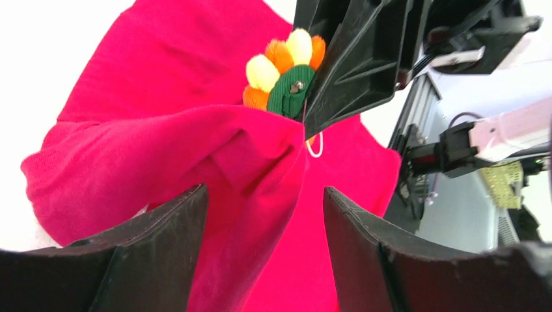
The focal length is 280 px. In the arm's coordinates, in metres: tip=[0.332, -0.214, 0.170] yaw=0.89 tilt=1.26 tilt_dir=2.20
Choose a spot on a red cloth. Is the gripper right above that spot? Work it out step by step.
Red cloth: at (148, 86)
Spot straight below the gripper: (264, 191)
Offset right in the image ≈ -0.034 m
Offset up in the image ≈ 0.121 m
Image right, in the arm's axes = (cos(yaw), sin(yaw)) = (cos(0.89), sin(0.89)) = (0.629, 0.777)
Image up, in the arm's axes = (-sin(yaw), cos(yaw)) = (-0.777, 0.629)
Move = offset right × image right + offset up × image up = -0.034 × (0.629, 0.777) + 0.121 × (-0.777, 0.629) = (-0.115, 0.050) m
Goal = tip + move = (0.332, -0.214) + (-0.115, 0.050) = (0.217, -0.164) m
Distance to move = √((-0.115)² + 0.050²) = 0.125 m
Lined up (within 0.02 m)? 0.125 ≥ 0.02, so no
